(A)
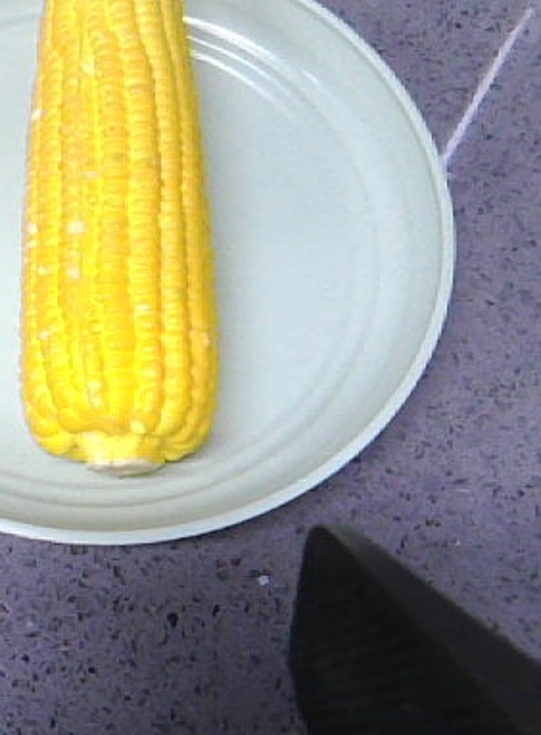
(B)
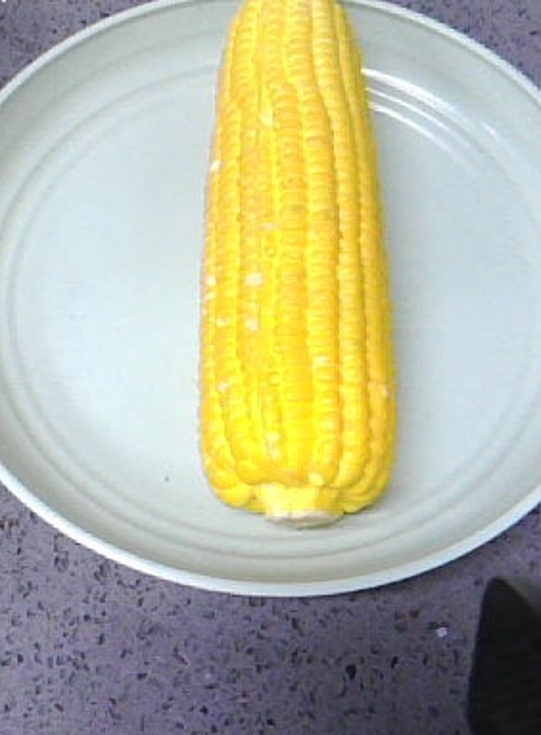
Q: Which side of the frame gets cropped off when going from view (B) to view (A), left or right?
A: Left.
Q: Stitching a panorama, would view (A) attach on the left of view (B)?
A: No.
